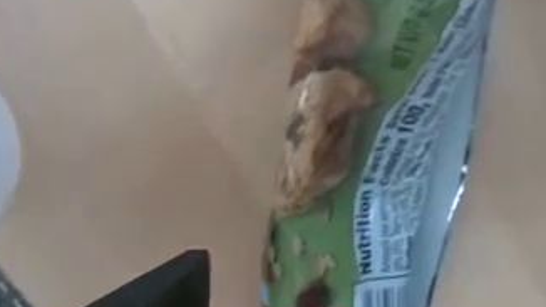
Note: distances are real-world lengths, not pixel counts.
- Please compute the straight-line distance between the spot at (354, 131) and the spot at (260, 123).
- 2.4 cm
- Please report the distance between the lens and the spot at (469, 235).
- 11.2 cm
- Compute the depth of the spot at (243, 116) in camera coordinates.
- 11.1 cm
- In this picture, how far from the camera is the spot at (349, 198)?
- 9.7 cm
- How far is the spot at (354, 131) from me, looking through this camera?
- 9.4 cm
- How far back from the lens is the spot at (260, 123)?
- 11.1 cm
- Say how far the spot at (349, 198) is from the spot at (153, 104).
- 4.4 cm
